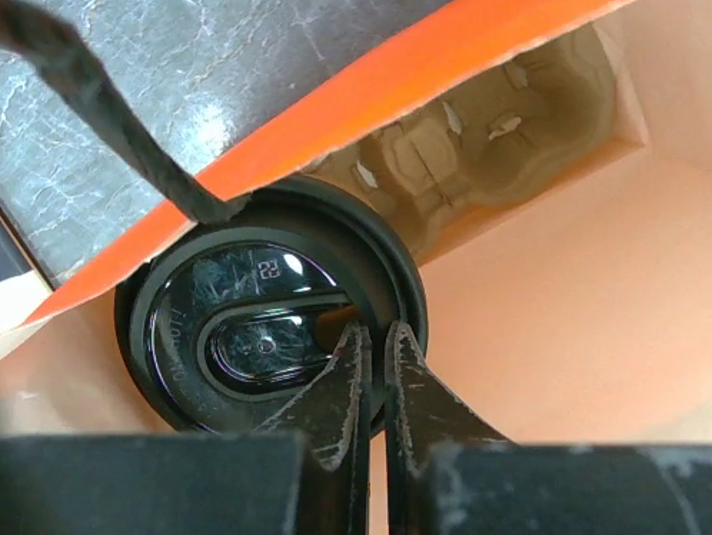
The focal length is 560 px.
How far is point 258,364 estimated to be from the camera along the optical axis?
0.155 m

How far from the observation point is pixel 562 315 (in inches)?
9.34

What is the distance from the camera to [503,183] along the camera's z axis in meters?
0.334

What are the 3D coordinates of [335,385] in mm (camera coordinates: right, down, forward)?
(-4, 21, 102)

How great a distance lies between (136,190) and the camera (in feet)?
1.130

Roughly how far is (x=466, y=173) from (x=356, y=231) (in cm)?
21.0

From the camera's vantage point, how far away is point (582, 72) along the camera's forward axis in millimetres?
310

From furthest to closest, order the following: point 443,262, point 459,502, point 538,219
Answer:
point 443,262, point 538,219, point 459,502

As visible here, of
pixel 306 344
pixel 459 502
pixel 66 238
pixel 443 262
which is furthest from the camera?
pixel 66 238

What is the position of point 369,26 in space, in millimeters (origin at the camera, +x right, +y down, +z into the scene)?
(8, -135, 313)

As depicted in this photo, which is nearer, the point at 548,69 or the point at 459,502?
the point at 459,502

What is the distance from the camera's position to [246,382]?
0.157 metres

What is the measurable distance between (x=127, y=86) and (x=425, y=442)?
30.9cm

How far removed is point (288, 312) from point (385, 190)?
0.208 m

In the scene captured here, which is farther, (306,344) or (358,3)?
(358,3)

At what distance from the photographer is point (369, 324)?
0.468 feet

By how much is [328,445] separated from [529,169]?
0.287 m

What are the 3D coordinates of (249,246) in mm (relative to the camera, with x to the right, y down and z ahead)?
(-27, -5, 144)

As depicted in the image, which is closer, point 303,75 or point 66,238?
point 303,75

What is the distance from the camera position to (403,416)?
0.285 ft

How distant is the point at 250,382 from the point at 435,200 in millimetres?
220

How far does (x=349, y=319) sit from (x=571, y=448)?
0.380ft

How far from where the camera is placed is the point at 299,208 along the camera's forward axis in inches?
5.83
